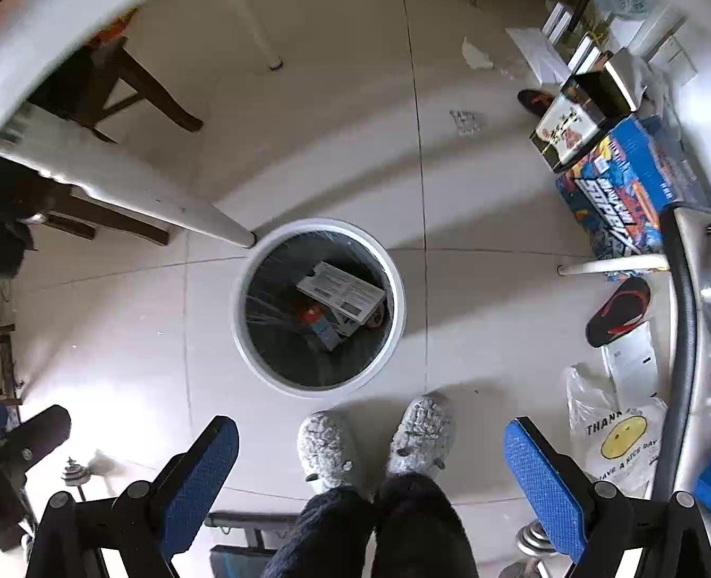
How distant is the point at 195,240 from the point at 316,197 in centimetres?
33.1

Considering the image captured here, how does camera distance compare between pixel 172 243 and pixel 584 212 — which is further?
pixel 172 243

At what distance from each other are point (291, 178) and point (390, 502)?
2.362 feet

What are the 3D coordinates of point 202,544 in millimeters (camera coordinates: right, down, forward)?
(-484, 747, 684)

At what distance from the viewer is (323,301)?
1.780ft

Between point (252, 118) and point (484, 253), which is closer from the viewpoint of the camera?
point (484, 253)

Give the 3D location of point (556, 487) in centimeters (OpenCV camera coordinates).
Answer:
(5.6, 5.3, 6.5)

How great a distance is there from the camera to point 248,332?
1.519 ft

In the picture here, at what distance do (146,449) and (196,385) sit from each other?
31.4 centimetres

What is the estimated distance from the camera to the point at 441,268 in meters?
0.681

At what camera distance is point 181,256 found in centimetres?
77.1

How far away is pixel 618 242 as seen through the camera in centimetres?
52.1

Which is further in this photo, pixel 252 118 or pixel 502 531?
pixel 252 118

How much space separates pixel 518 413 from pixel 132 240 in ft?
3.702

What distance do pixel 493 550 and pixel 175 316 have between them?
1.033 meters

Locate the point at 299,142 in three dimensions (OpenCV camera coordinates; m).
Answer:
(-0.141, -0.369, 0.756)

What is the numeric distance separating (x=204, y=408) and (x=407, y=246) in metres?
0.625

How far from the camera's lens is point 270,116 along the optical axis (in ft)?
2.554

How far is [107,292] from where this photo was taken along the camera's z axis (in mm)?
806

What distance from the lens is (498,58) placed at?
0.708 meters

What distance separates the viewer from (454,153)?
0.702 m
